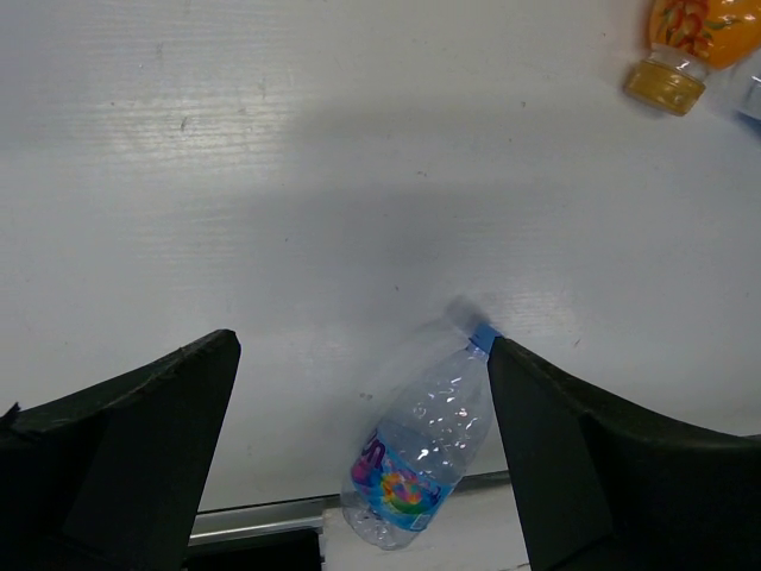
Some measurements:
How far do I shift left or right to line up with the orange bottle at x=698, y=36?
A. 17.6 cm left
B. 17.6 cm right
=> B
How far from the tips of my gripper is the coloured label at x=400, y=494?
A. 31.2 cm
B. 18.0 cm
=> B
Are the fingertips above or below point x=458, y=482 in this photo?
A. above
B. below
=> A
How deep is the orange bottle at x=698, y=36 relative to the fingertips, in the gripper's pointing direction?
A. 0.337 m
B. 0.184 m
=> B
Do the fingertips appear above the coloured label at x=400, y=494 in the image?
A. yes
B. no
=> A
